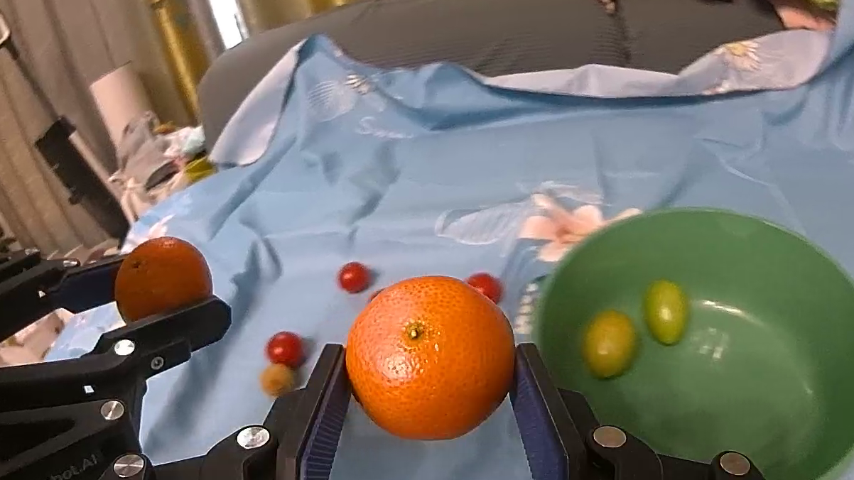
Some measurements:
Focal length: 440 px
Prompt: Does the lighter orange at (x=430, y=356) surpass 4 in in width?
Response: no

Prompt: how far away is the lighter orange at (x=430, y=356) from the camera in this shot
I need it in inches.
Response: 3.8 in

